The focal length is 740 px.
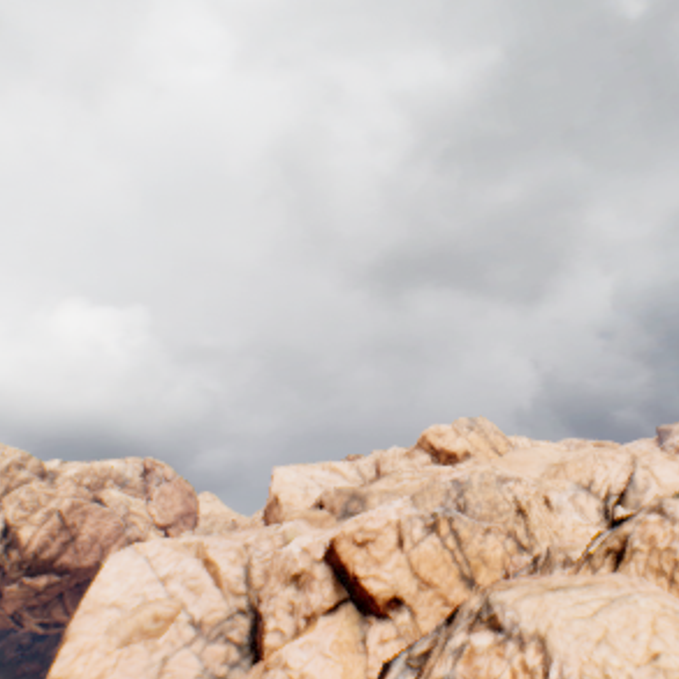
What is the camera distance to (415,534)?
72.7m

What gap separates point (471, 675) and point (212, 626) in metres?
66.3

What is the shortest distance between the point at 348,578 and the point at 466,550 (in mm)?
10981

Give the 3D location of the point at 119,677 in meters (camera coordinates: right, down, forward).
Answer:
(-18.31, 29.47, 78.88)

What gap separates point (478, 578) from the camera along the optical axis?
70.7 meters

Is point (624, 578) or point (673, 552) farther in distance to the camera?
point (673, 552)

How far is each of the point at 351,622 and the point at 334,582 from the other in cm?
383

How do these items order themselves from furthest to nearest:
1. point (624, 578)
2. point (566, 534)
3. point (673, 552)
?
point (566, 534)
point (673, 552)
point (624, 578)

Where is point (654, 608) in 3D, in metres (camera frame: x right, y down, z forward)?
(8.03, 6.65, 18.74)

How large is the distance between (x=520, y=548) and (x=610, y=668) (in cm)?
5820

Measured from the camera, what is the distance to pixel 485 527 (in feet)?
239

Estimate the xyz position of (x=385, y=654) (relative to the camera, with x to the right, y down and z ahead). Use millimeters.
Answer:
(4902, 25615, 67790)

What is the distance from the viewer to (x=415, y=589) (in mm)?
70599

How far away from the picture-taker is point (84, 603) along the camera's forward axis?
83.7 meters

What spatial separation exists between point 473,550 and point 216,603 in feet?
88.4

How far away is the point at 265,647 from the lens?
7362 centimetres

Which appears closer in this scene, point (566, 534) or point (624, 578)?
point (624, 578)

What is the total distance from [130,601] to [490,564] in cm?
3591

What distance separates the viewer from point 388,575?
234 feet

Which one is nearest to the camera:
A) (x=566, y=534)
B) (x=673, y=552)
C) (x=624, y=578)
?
(x=624, y=578)

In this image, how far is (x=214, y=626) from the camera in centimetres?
8152

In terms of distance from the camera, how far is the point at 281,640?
7351cm
